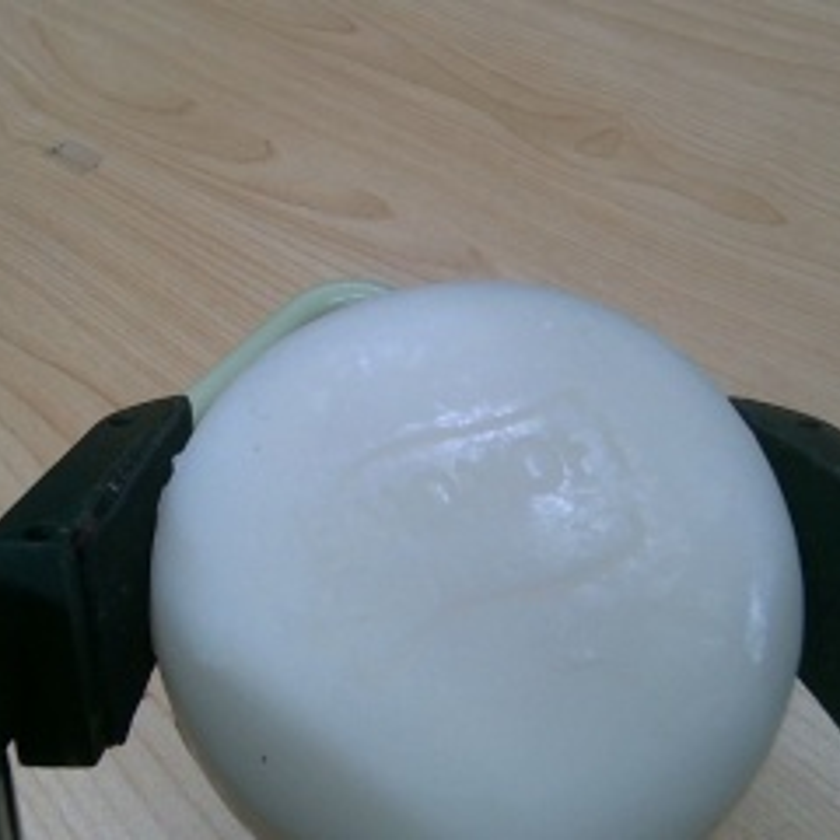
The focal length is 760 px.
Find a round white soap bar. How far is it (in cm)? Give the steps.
Location: (477, 565)
Edges: (155, 561), (796, 561)
Span in the image = 796 − 155 = 641 px
Actual span ≈ 6.4 cm
Distance = focal length × actual span / span in the image = 760 × 6.4 / 641 = 7.6 cm
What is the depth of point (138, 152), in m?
0.26
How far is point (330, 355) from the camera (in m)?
0.08
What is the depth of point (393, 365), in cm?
7.9
